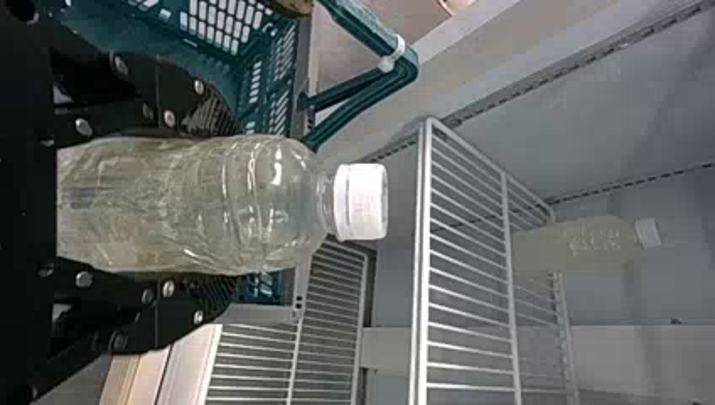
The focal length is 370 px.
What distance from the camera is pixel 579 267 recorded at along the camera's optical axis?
420mm

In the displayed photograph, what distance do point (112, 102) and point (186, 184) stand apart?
36 mm

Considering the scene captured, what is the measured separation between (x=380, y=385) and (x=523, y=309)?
0.348 metres

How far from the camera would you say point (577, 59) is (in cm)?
33.2

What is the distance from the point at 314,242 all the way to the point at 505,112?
33.6 cm

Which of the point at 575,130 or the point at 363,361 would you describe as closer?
the point at 575,130

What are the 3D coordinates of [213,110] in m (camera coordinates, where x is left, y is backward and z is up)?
(0.065, -0.159, 0.039)

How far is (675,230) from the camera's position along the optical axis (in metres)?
0.491

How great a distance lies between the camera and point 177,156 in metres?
0.140

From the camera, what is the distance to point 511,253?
0.467 meters

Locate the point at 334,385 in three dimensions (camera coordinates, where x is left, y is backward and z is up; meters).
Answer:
(0.060, -0.762, -0.386)

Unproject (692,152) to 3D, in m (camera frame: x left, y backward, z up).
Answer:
(-0.399, -0.440, 0.058)

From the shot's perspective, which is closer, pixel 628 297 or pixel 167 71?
pixel 167 71

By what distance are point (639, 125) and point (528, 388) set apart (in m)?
0.391

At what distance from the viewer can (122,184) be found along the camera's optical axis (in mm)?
138

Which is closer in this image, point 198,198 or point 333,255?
point 198,198

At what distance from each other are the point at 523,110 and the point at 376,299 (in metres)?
0.583

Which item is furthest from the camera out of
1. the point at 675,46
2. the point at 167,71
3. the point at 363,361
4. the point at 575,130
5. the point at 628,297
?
the point at 363,361

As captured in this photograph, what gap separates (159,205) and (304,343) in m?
0.675

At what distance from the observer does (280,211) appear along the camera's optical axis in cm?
13.3

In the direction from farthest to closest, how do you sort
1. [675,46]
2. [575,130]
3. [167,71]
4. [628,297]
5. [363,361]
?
[363,361] > [628,297] > [575,130] > [675,46] > [167,71]

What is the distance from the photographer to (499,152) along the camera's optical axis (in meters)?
0.482

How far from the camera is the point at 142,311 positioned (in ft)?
0.413
